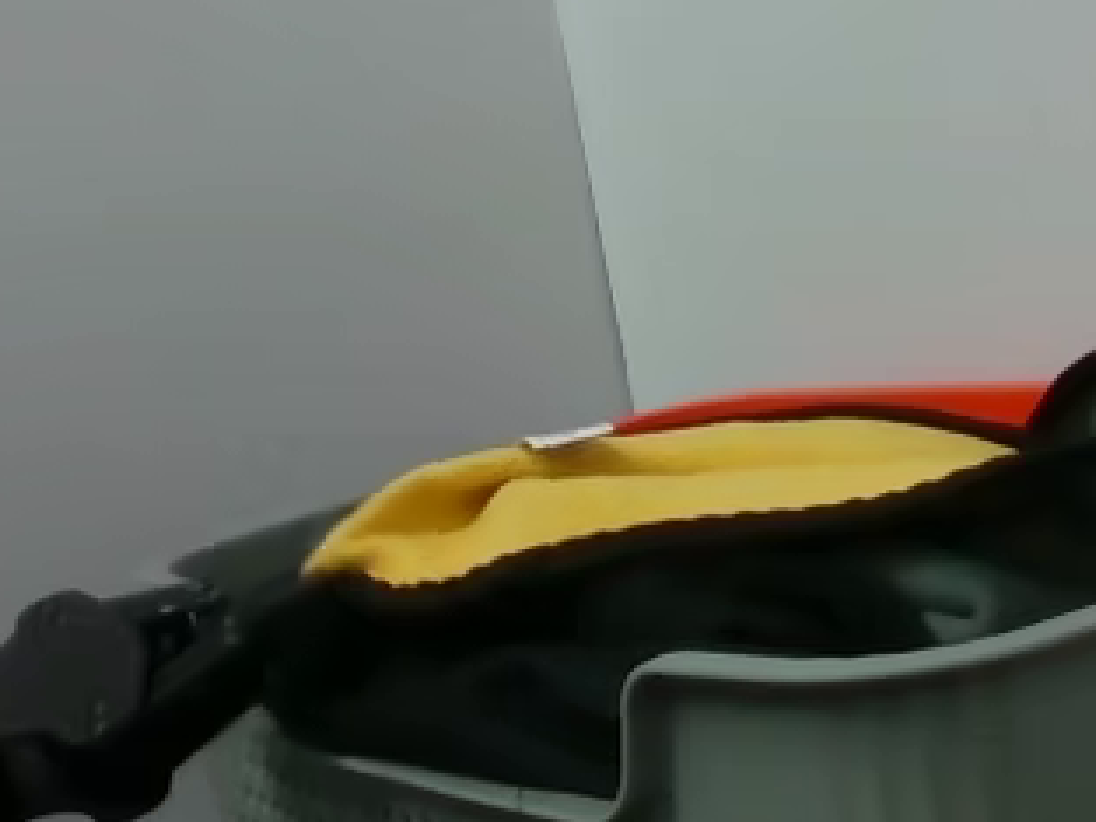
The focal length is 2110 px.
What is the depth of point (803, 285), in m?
0.776
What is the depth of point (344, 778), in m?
0.548
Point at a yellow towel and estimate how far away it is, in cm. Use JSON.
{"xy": [474, 512], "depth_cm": 56.8}
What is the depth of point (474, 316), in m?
0.854
